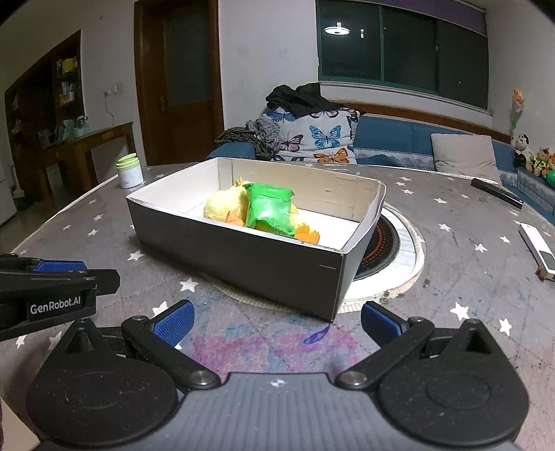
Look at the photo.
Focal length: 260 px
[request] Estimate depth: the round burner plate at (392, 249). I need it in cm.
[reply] Approximately 30.3 centimeters.
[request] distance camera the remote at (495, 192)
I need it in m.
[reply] Approximately 0.467 meters.
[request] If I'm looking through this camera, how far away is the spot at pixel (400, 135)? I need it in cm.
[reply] Approximately 168.8 centimeters.
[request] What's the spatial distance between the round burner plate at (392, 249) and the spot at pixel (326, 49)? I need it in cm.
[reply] Approximately 263.9 centimeters.
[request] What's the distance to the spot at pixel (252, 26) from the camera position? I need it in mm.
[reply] Approximately 1523 millimeters.
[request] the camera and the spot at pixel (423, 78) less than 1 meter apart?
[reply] Nope.
